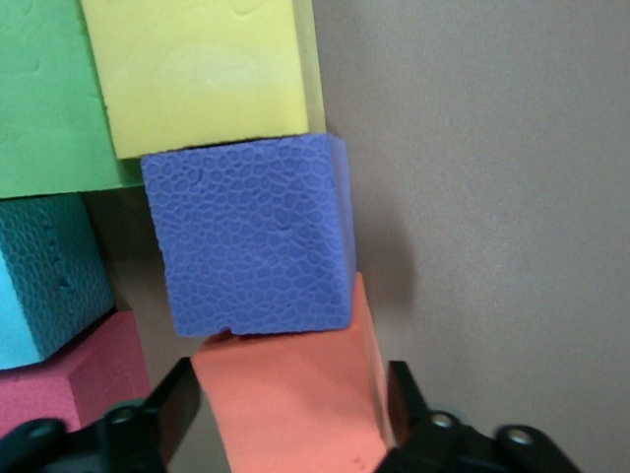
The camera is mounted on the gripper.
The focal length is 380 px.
Treating the picture as a map oriented with south at the top, which is further south: the pale green block @ (55, 142) or the pink block @ (96, 371)? Format: JSON

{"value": "the pale green block"}

Suppose the pale green block @ (55, 142) stays put and the gripper edges right from the camera's view. Does the gap between them shrink? Format: JSON

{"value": "no"}

